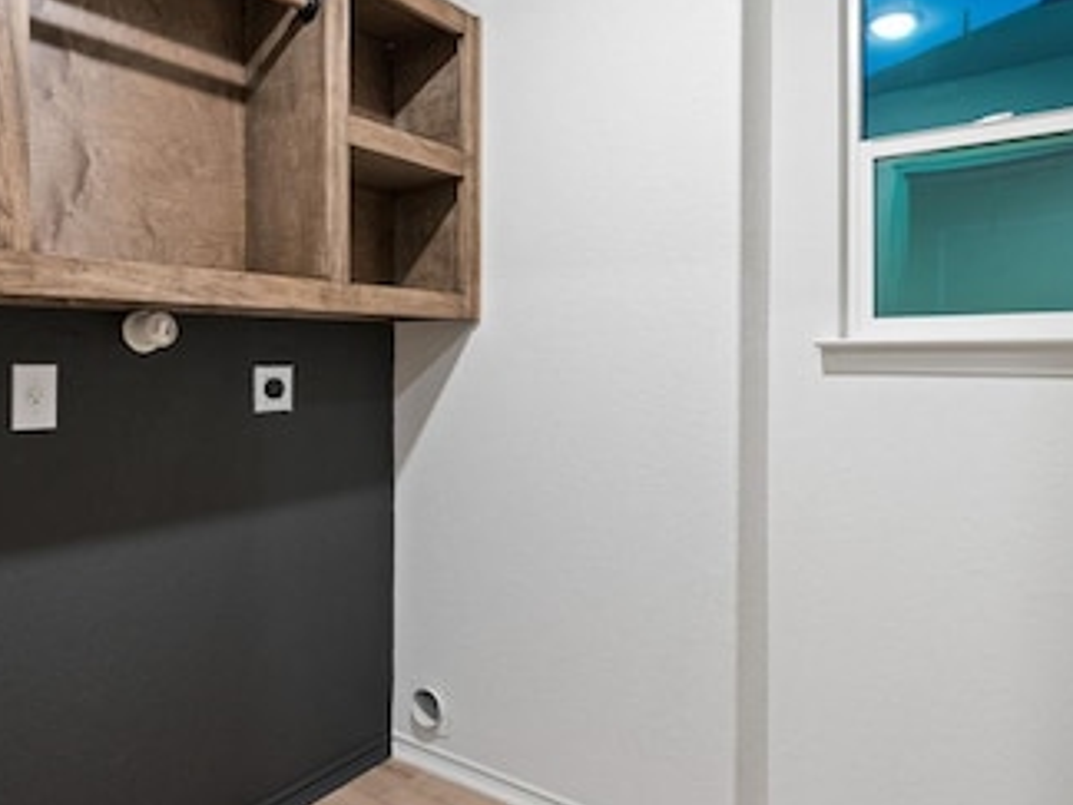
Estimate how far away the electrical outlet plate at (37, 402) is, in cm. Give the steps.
Endpoints: (34, 363), (34, 432)
Physical span ~ 13.2 cm
Span in the image = 432 - 363 = 69 px
Focal length ~ 790 px
Depth = focal length * physical span / span in the image = 790 * 13.2 / 69 = 151.1 cm
